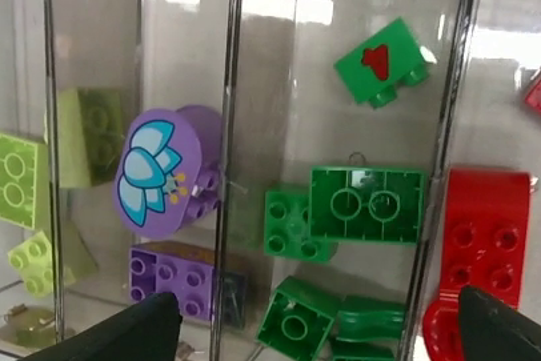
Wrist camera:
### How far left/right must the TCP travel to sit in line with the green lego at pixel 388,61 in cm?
right: 2.6

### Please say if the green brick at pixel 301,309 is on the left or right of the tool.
left

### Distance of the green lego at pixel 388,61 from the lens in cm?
20.2

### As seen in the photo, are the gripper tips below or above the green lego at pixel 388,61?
below

